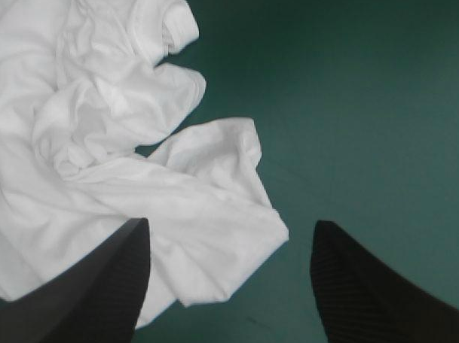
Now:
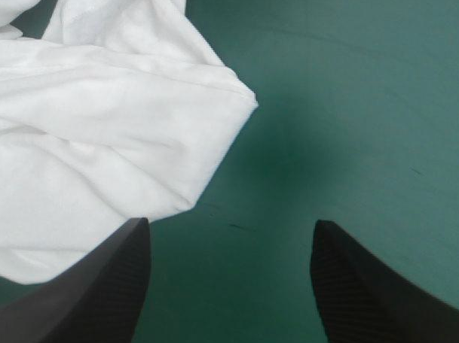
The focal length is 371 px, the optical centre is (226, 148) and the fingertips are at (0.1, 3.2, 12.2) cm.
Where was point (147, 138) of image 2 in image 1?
[212, 245]
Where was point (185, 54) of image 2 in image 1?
[249, 195]
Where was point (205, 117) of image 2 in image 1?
[254, 240]
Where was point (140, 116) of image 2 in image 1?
[210, 228]
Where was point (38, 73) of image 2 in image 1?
[147, 184]
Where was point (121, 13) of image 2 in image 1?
[213, 159]
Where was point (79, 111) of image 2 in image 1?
[168, 215]
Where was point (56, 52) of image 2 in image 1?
[164, 173]
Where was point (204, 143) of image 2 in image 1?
[250, 257]
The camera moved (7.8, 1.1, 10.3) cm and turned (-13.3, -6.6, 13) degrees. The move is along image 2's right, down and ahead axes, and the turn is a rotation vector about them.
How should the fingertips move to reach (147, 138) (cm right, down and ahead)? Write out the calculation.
Match in image 1: (212, 245)
Lens distortion: small
Corrected for the turn = (212, 245) rotated by (13.3, 6.6, -13) degrees = (266, 153)
Disparity in x = 266 - 147 = 119 px
Pixels from centre = 266 - 226 = 40 px
Depth = (focal length * move right - pixels from centre * move ahead) / disparity = (371 * 7.8 - 40 * 10.3) / 119 = (2893.8 - 412) / 119 = 2481.8 / 119 = 20.9 cm
Right of the camera = (x - centre x) * depth / focal length = (147 - 226) * 20.9 / 371 = -4.5 cm
Down from the camera = (y - centre y) * depth / focal length = (138 - 148) * 20.9 / 371 = -0.6 cm
From the fingertips = (right, down, depth) - fingertips = (-4.5, -0.6, 20.9) - (0.1, 3.2, 12.2) = (-4.6, -3.8, 8.7) cm
Between the fingers? no
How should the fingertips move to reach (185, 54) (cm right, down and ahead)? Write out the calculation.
Match in image 1: (249, 195)
Lens distortion: small
Corrected for the turn = (249, 195) rotated by (13.3, 6.6, -13) degrees = (293, 98)
Disparity in x = 293 - 185 = 108 px
Pixels from centre = 293 - 226 = 67 px
Depth = (focal length * move right - pixels from centre * move ahead) / disparity = (371 * 7.8 - 67 * 10.3) / 108 = (2893.8 - 690.1) / 108 = 2203.7 / 108 = 20.4 cm
Right of the camera = (x - centre x) * depth / focal length = (185 - 226) * 20.4 / 371 = -2.3 cm
Down from the camera = (y - centre y) * depth / focal length = (54 - 148) * 20.4 / 371 = -5.2 cm
From the fingertips = (right, down, depth) - fingertips = (-2.3, -5.2, 20.4) - (0.1, 3.2, 12.2) = (-2.4, -8.4, 8.2) cm
Between the fingers? no
